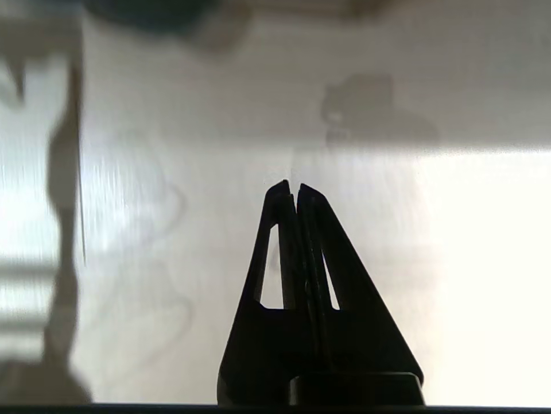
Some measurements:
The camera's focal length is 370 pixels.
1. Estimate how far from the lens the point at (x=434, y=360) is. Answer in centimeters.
I'd estimate 43.7 centimeters.
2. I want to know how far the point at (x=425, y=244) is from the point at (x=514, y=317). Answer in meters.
Approximately 0.153 meters.
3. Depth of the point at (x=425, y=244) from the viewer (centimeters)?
41.1 centimeters, roughly.
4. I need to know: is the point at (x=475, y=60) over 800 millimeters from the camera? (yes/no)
No
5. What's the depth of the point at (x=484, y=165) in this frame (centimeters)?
The camera is 40.3 centimeters from the point at (x=484, y=165).
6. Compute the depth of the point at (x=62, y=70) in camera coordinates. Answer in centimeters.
The point at (x=62, y=70) sits about 34.1 centimeters away.
